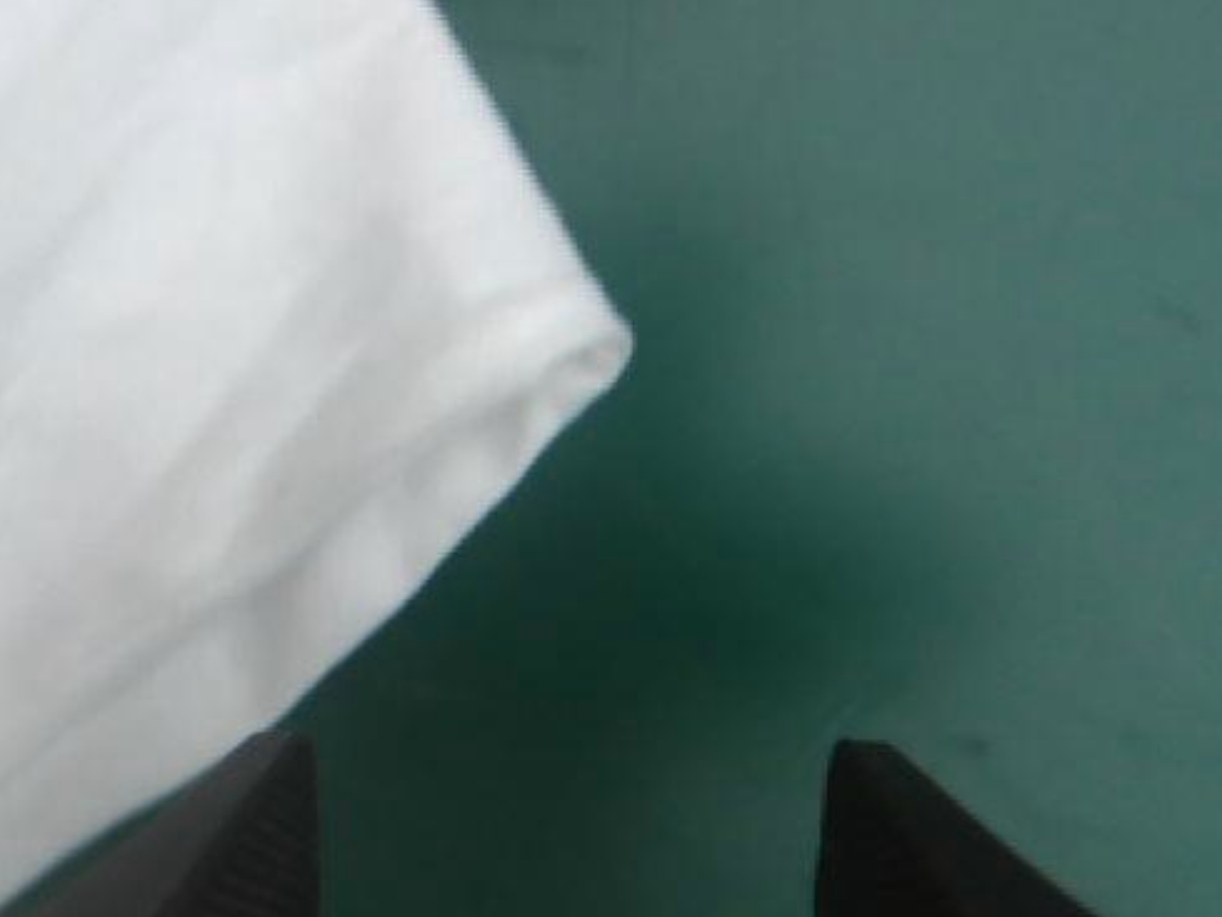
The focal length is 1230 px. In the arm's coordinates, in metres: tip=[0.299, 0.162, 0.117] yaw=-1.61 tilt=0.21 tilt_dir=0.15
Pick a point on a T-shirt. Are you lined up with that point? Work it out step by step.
T-shirt: at (133, 458)
Spot straight below the gripper: (575, 715)
Offset right in the image ≈ -0.053 m
Offset up in the image ≈ 0.032 m
Image right, in the arm's axes = (cos(yaw), sin(yaw)) = (cos(-1.61), sin(-1.61)) = (-0.039, -0.999)
Image up, in the arm's axes = (-sin(yaw), cos(yaw)) = (0.999, -0.039)
Move = offset right × image right + offset up × image up = -0.053 × (-0.039, -0.999) + 0.032 × (0.999, -0.039) = (0.034, 0.052) m
New position = tip + move = (0.299, 0.162) + (0.034, 0.052) = (0.333, 0.214) m
Length of the move = √(0.034² + 0.052²) = 0.062 m
Lined up (within 0.02 m)? 0.062 ≥ 0.02, so no
